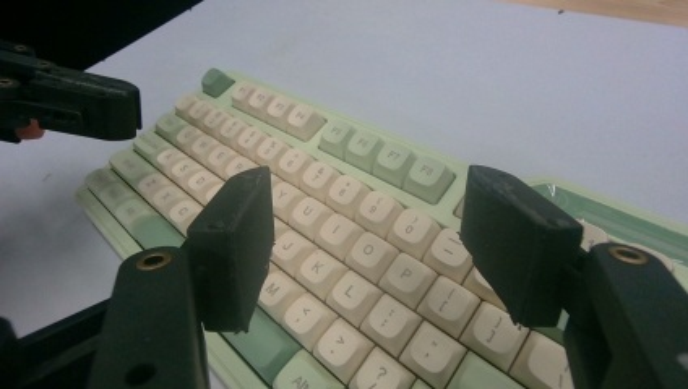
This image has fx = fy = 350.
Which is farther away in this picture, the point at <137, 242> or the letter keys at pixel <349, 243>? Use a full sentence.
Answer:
Of the pair the point at <137, 242> and the letter keys at pixel <349, 243>, the one farther out is the point at <137, 242>.
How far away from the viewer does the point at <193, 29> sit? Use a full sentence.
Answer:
The point at <193, 29> lies at roughly 40.7cm from the camera.
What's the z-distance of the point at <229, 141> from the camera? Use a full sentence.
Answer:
Looking through the camera, the point at <229, 141> is about 21.7cm away.
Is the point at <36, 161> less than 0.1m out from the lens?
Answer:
no
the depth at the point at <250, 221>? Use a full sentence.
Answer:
The estimated depth of the point at <250, 221> from the camera is 7.9cm.
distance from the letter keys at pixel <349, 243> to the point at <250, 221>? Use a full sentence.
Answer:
The distance from the letter keys at pixel <349, 243> to the point at <250, 221> is 8.4cm.
